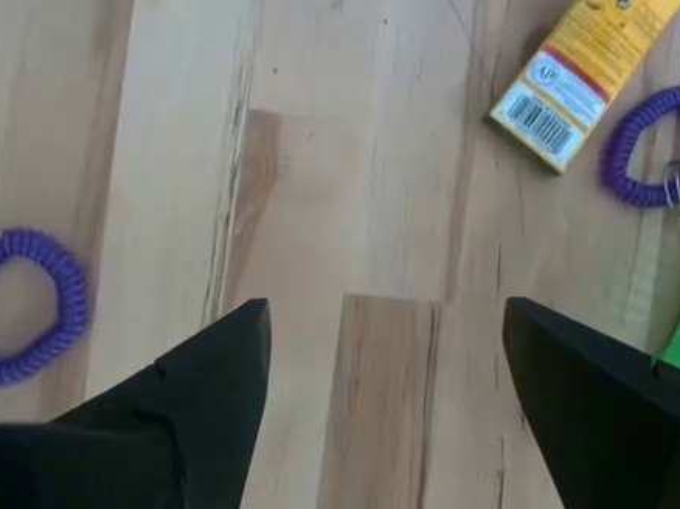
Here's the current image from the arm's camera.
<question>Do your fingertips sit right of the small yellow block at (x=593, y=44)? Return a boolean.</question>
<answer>false</answer>
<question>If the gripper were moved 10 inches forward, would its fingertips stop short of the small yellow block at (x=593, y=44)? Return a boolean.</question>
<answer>false</answer>
